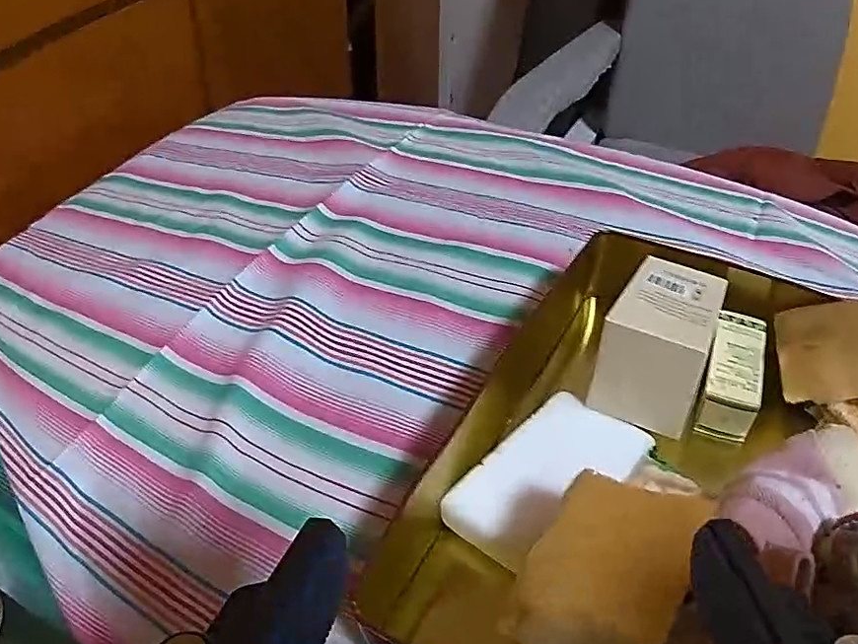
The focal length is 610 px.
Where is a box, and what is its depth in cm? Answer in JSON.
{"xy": [656, 344], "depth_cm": 26.4}
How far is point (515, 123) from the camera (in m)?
0.64
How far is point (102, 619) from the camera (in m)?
0.21
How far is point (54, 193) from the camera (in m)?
0.52
